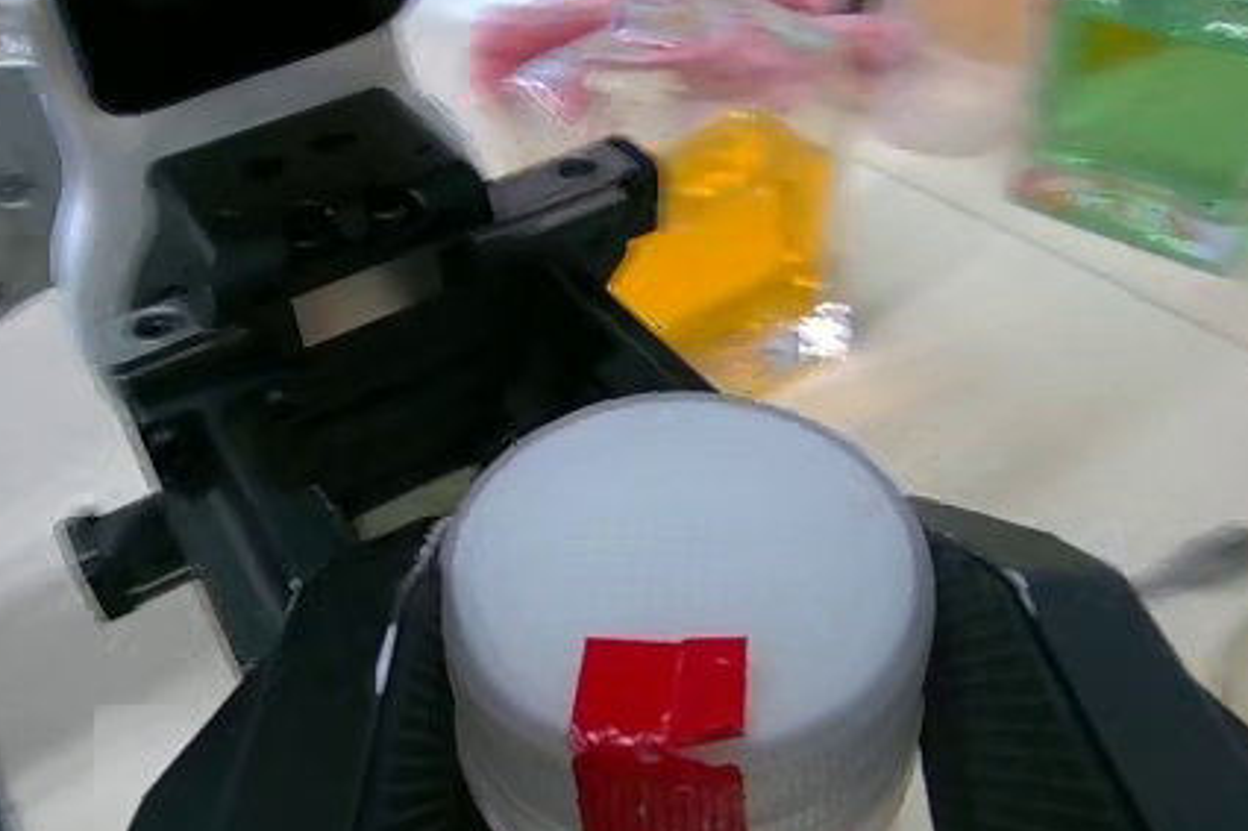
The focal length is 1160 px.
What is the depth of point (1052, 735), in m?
0.07
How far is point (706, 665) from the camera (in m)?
0.07
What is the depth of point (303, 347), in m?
0.14
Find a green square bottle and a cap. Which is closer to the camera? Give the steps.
Green square bottle: at (1193, 45), depth ≈ 37.0 cm
Cap: at (691, 600), depth ≈ 7.9 cm
Depths: 7.9 < 37.0
Answer: cap
